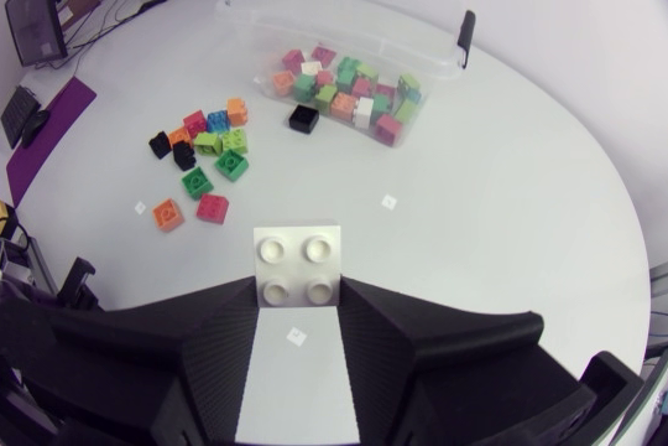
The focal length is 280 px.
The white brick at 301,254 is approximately 3.0 cm in width.
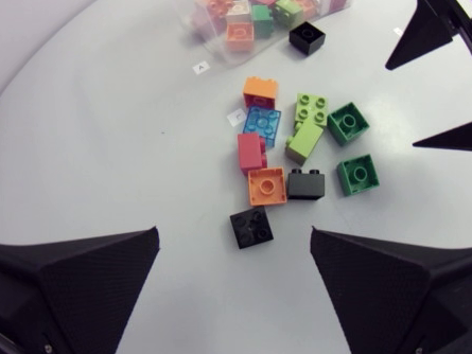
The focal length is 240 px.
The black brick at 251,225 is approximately 3.1 cm in width.
